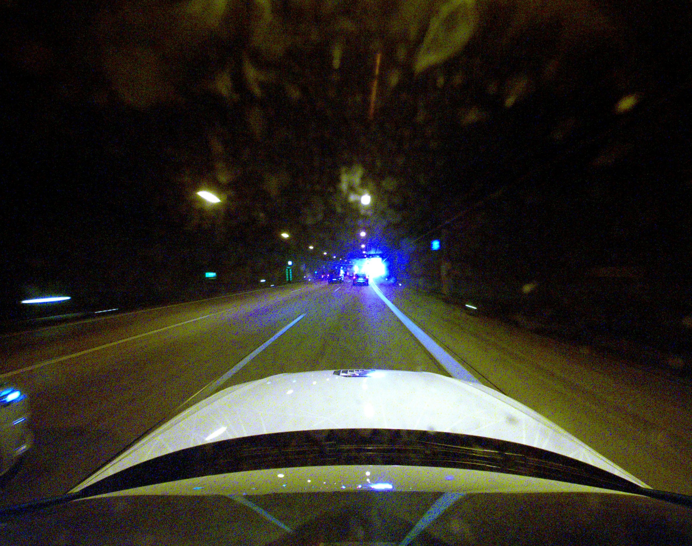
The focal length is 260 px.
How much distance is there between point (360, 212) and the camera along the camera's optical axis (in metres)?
15.0

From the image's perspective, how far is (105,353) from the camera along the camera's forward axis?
514 centimetres

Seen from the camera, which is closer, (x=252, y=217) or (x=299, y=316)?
(x=299, y=316)

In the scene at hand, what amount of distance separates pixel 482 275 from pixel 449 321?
4115mm

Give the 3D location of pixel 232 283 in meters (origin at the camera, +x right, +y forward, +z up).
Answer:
(-10.12, 22.17, -0.99)

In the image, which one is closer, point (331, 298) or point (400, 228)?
point (331, 298)

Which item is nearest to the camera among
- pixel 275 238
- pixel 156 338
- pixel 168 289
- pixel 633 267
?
pixel 633 267

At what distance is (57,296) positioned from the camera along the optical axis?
9.38m

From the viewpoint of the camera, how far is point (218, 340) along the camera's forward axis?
5973mm

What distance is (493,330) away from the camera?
6433 mm

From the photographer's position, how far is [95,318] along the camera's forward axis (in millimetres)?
9573

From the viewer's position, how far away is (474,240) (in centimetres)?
1145

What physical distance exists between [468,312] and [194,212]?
1401cm

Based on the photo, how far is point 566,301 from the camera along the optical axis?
258 inches

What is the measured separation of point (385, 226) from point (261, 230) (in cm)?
976

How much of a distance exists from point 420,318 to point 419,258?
14.5 m

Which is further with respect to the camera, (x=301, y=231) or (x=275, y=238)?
(x=275, y=238)

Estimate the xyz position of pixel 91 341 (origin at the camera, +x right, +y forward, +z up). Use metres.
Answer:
(-6.14, 6.13, -1.65)

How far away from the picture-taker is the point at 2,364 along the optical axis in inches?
185

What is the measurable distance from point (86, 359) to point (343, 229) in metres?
18.2

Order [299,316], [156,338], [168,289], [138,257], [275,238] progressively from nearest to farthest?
[156,338]
[299,316]
[138,257]
[168,289]
[275,238]

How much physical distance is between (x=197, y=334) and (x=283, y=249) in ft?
93.8

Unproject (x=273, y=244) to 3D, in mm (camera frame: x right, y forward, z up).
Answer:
(-8642, 28921, 2964)
